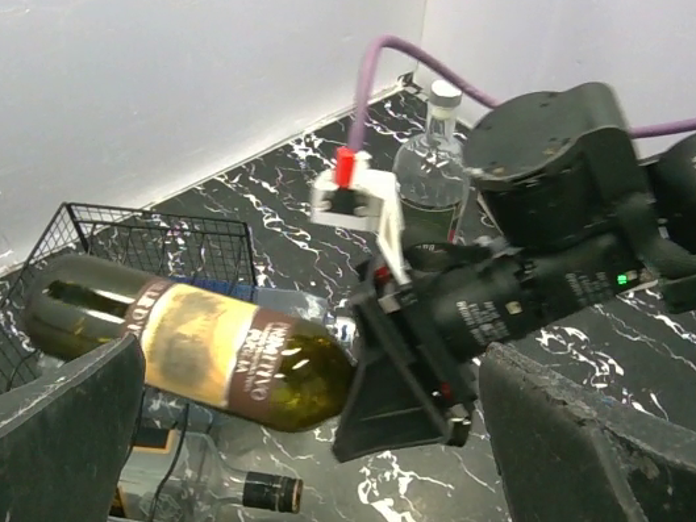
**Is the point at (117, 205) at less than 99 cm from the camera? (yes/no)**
yes

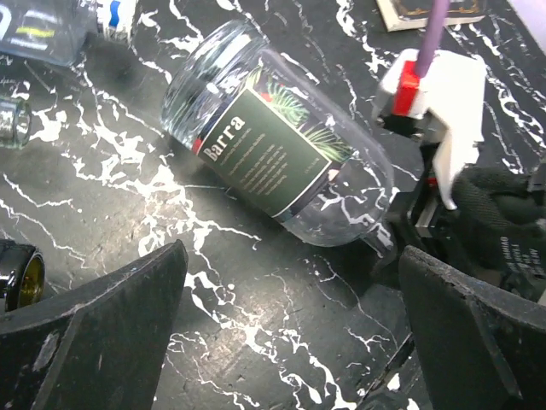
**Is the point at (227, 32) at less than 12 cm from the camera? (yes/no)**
no

